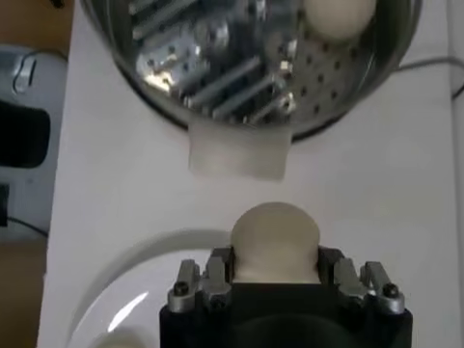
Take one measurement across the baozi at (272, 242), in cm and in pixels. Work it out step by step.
Physical size ≈ 6.3 cm
Endpoints: (231, 242), (318, 242)
Size in the image = 318 − 231 = 87 px
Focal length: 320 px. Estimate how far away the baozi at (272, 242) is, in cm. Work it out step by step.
Distance = focal length × physical size ÷ size in the image = 320 × 6.3 ÷ 87 = 23.2 cm
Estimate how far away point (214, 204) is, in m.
0.45
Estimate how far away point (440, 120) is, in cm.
49.2
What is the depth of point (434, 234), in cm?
46.9
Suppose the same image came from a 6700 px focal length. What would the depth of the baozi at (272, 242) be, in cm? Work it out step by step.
Distance = focal length × physical size ÷ size in the image = 6700 × 6.3 ÷ 87 = 485.2 cm
